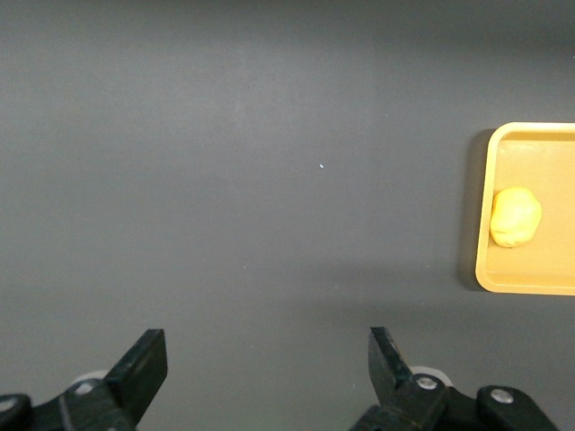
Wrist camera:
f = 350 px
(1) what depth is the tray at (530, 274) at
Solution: around 57.0 cm
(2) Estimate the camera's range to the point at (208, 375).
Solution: around 63.5 cm
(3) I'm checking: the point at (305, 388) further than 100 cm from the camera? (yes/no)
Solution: no
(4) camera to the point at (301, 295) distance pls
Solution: around 60.3 cm
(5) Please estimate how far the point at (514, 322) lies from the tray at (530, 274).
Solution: around 8.8 cm
